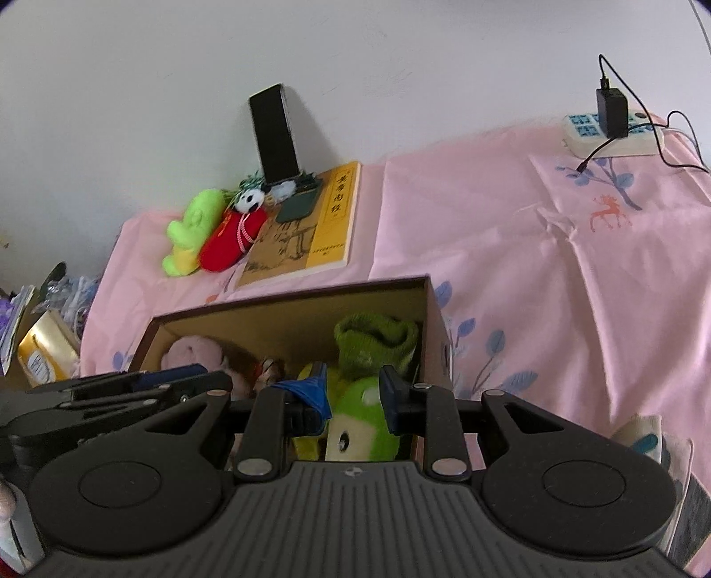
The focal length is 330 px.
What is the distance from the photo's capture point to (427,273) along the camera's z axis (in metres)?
0.375

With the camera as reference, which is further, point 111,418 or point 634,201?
point 634,201

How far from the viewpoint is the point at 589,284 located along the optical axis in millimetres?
274

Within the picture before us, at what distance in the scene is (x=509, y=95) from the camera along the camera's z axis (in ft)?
1.442

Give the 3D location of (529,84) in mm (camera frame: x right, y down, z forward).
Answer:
(286, -336, 414)

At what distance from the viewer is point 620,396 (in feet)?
0.656

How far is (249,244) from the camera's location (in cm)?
57.7

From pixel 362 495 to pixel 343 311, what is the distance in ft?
0.744

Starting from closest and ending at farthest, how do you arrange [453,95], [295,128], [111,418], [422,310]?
[111,418]
[422,310]
[453,95]
[295,128]

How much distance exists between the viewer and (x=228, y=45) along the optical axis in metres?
0.415

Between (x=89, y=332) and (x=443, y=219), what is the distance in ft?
2.489

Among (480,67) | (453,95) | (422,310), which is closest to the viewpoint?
(422,310)

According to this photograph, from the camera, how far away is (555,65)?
37.4 centimetres

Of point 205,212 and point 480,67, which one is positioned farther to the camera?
point 205,212

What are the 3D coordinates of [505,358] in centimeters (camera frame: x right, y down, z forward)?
(13.6, 6.3, 27.6)

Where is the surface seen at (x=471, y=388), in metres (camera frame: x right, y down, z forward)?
(0.103, 0.089, 0.274)

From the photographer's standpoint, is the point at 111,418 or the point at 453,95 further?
the point at 453,95

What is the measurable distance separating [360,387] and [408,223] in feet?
0.886

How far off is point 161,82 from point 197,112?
10.5cm

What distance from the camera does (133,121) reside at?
0.521 m

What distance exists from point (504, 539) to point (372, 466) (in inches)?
1.09

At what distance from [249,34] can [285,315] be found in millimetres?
462

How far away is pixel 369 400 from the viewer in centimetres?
21.7
